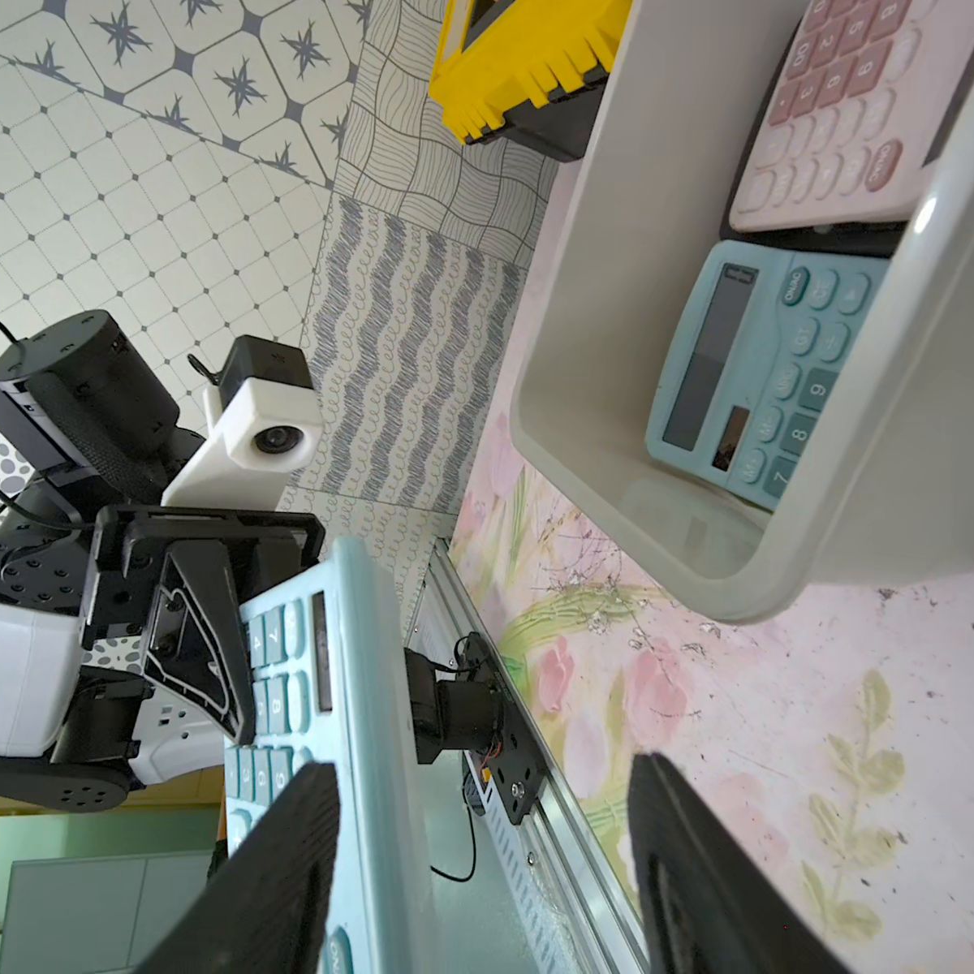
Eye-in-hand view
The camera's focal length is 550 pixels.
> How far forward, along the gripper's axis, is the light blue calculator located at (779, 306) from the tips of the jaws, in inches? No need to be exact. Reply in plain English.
Looking down the gripper's axis, the fingertips are behind the light blue calculator located at (779, 306) by 9in.
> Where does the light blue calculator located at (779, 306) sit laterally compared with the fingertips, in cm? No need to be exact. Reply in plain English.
Relative to the jaws, the side-to-side position of the light blue calculator located at (779, 306) is 16cm right.
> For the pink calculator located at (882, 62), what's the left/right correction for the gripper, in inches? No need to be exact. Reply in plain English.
The sideways correction needed to align the end effector with the pink calculator located at (882, 62) is 7in right.
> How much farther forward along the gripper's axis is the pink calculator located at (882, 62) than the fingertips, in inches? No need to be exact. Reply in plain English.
The axial distance from the jaws to the pink calculator located at (882, 62) is 9in.
